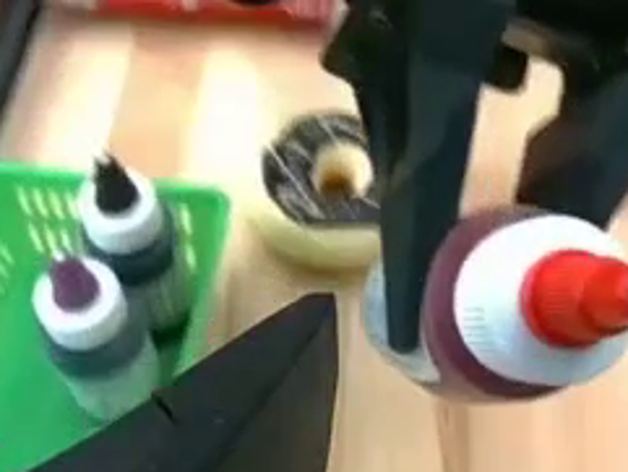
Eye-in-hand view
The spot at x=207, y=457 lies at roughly 6.7 cm from the camera.
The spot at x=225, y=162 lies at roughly 44.1 cm from the camera.
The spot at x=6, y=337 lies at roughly 39.4 cm from the camera.
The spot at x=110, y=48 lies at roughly 47.8 cm from the camera.
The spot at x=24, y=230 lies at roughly 39.8 cm from the camera.
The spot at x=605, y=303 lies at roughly 11.2 cm from the camera.
